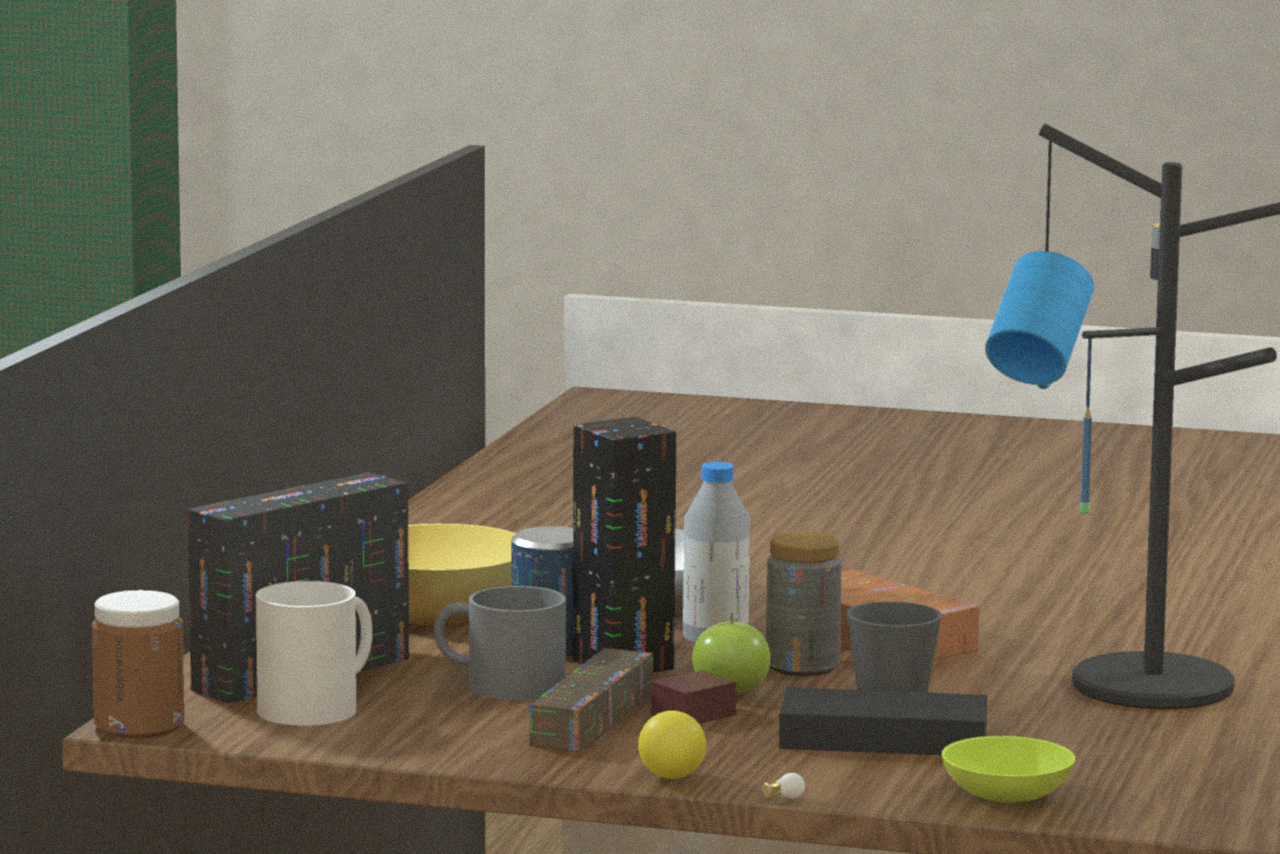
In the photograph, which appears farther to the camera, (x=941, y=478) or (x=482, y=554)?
(x=941, y=478)

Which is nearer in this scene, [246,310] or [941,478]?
[246,310]

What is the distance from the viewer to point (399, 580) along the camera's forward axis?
3.690 meters

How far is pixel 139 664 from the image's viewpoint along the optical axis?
3447 millimetres

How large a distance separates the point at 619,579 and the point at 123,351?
0.559 metres

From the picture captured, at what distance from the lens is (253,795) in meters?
4.264

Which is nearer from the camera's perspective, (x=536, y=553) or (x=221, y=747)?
(x=221, y=747)

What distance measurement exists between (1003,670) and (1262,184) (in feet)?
11.197

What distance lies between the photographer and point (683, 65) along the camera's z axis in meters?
6.489

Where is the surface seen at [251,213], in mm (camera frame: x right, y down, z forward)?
(-606, -333, 6255)

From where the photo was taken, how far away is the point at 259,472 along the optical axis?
421.6 centimetres

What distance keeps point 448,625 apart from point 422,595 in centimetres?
6.3

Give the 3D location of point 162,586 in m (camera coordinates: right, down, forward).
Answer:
(-0.473, 0.158, 3.977)

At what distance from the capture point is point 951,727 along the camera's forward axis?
3.432 meters

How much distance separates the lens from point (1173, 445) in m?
4.607

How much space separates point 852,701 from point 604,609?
28.6 cm

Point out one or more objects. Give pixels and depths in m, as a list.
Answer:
- box (624,539): 3.633 m
- block (695,696): 3.514 m

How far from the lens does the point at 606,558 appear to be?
3640 mm
